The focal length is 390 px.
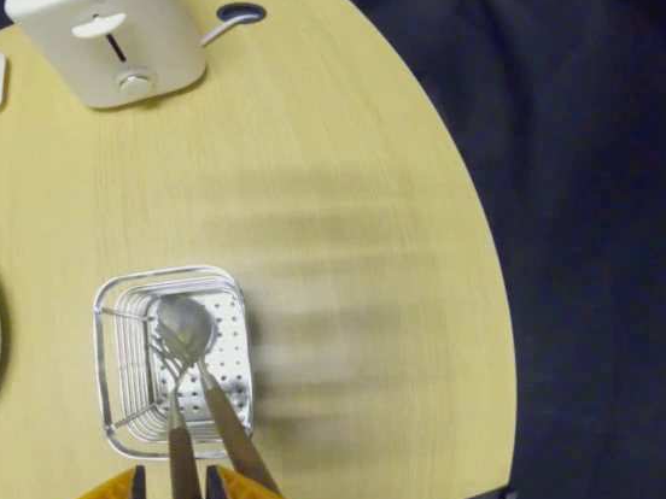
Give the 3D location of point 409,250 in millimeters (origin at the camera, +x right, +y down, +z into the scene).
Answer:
(63, -1, 313)

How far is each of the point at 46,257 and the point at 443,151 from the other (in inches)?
14.62

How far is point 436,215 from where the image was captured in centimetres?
32.7

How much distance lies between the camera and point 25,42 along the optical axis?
0.322m

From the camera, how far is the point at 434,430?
0.906 ft

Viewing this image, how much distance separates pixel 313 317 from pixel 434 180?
0.581ft

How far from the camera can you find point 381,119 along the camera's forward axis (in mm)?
347

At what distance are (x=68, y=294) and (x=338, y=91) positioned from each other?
1.061 feet

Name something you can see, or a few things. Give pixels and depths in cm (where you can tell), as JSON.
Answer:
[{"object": "fork", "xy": [185, 464]}, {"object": "wire cutlery holder", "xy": [118, 368]}, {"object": "spoon", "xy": [191, 326], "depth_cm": 24.8}]

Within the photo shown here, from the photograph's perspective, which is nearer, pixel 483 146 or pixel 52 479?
pixel 52 479

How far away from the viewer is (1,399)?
0.207 metres

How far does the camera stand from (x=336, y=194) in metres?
0.315

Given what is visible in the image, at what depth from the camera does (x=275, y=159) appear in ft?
1.036

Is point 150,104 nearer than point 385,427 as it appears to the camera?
No

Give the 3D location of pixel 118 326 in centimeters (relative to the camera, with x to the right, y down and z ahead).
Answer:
(-15.6, 6.4, 25.0)

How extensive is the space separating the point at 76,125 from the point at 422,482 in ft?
1.581

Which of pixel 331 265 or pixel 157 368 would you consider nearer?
pixel 157 368

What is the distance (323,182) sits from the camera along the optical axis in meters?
0.316
